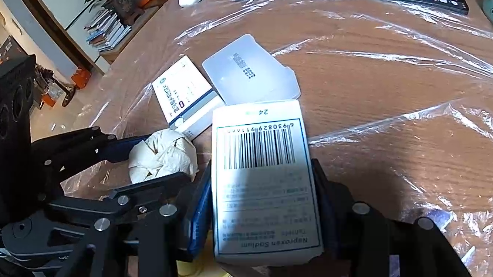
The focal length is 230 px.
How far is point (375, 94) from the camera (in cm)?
15.6
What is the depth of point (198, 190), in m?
0.09
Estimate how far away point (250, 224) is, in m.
0.08
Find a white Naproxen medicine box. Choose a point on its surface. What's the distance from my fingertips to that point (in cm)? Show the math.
Where the fingertips would meet: at (266, 174), depth ≈ 12.9 cm
White Naproxen medicine box: at (263, 181), depth ≈ 9.3 cm
Ahead = object depth − fingertip depth = 9.3 − 12.9 = -3.6 cm
Right of the fingertips ≈ -0.2 cm
Down from the fingertips ≈ -0.7 cm
Distance = √(ahead² + right² + down²) = √((-3.6)² + (-0.2)² + (-0.7)²) = 3.7 cm
